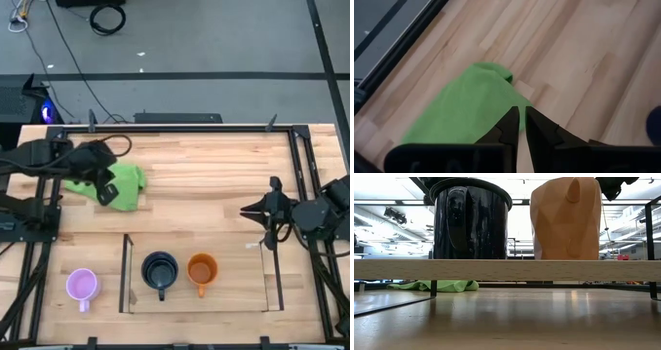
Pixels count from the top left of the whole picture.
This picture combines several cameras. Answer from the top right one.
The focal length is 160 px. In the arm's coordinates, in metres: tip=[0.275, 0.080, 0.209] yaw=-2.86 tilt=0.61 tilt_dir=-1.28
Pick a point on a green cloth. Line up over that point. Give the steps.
Green cloth: pixel (469, 115)
Where the gripper would land: (514, 125)
Gap right in the picture ~ -0.083 m
Gap up in the picture ~ 0.015 m
Picture right, in the arm's axes = (cos(yaw), sin(yaw)) = (cos(-2.86), sin(-2.86)) = (-0.961, -0.278)
Picture up, in the arm's axes = (-sin(yaw), cos(yaw)) = (0.278, -0.961)
Move = gap right * picture right + gap up * picture up = -0.083 * (-0.961, -0.278) + 0.015 * (0.278, -0.961) = (0.084, 0.009) m
New position = tip + move = (0.275, 0.080) + (0.084, 0.009) = (0.359, 0.089) m
Distance to move = sqrt(0.084**2 + 0.009**2) = 0.084 m
Lined up to begin with (within 0.02 m)? 0.084 >= 0.02, so no
